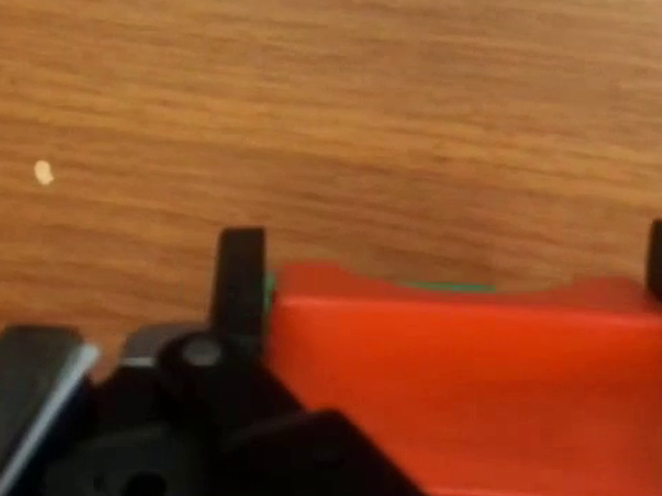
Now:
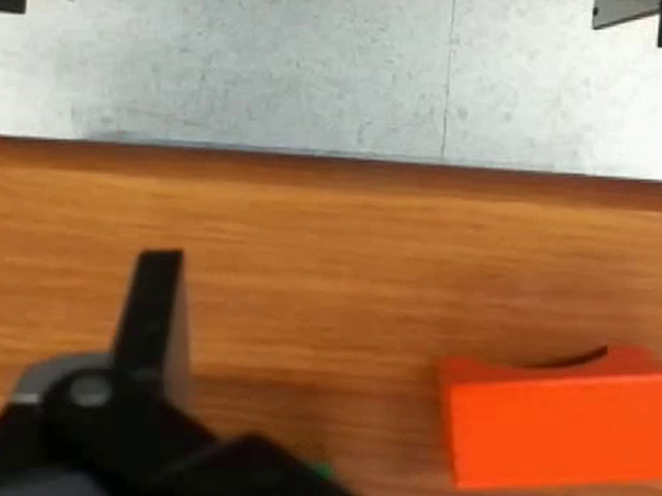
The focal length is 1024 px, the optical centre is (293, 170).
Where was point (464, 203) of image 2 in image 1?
out of view
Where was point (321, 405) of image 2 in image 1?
[487, 211]
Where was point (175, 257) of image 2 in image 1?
on the gripper
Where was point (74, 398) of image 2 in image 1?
on the gripper
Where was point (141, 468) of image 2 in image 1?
on the gripper
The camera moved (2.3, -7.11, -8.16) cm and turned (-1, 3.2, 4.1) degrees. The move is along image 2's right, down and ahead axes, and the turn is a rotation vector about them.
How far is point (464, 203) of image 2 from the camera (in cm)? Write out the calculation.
Match in image 1: out of view, so can't triangulate
Depth ≈ 31.3 cm
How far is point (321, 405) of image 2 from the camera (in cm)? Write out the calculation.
Match in image 1: (487, 211)
Lens distortion: small
With the camera's turn undone = (487, 211) rotated by (1, -3.2, -4.1) degrees = (430, 181)
Disparity in y = 181 - 405 = -224 px
Pixels from centre = 181 - 170 = 11 px
Depth = (focal length · move down - pixels from centre · move ahead) / disparity = (1024 · (-7.11) - 11 · (-8.16)) / (-224) = (-7280.64 - (-89.76)) / (-224) = -7190.88 / (-224) = 32.1 cm
